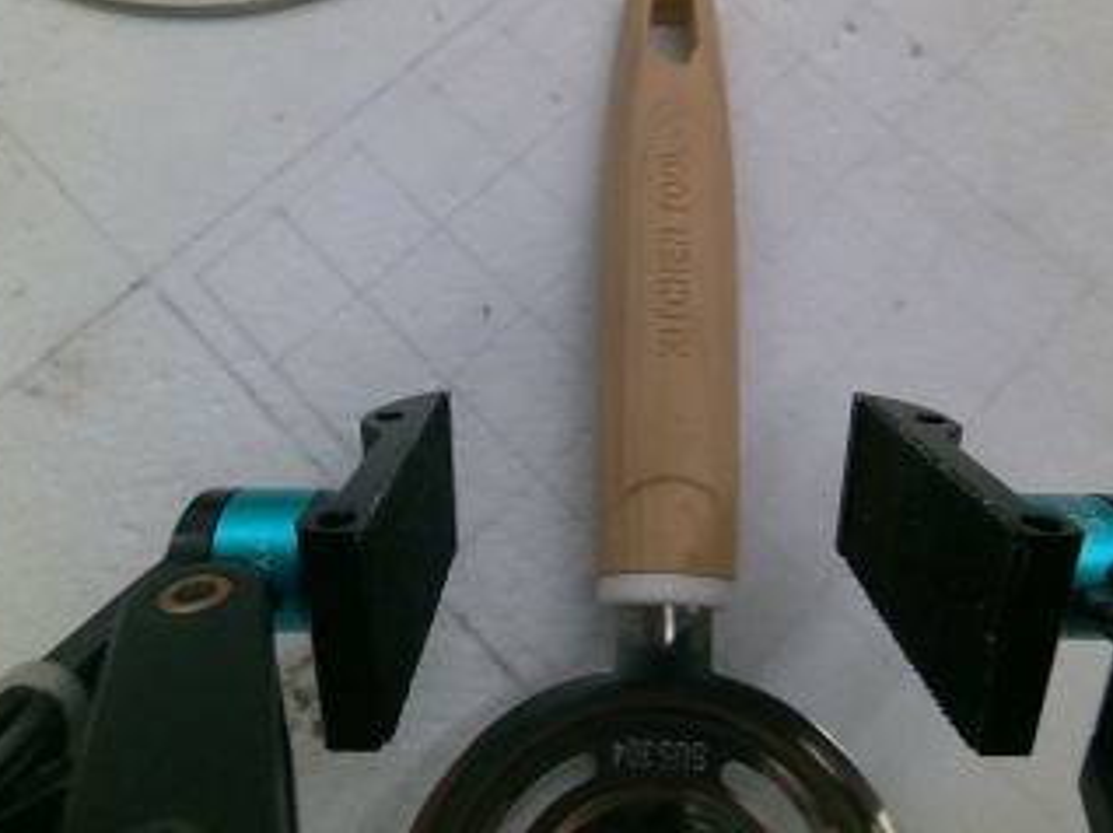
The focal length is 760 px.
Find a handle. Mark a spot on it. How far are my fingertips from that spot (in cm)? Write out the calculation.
Where the fingertips would meet: pixel (642, 463), depth ~ 11.4 cm
Handle: pixel (666, 327), depth ~ 11.9 cm
Ahead = object depth - fingertip depth = 11.9 - 11.4 = 0.5 cm
Right of the fingertips ~ 0.4 cm
Down from the fingertips ~ -2.1 cm
Distance = sqrt(ahead**2 + right**2 + down**2) = sqrt(0.5**2 + 0.4**2 + (-2.1)**2) = 2.2 cm
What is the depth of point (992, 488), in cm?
7.4
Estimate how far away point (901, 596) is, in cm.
8.7
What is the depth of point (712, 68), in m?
0.140
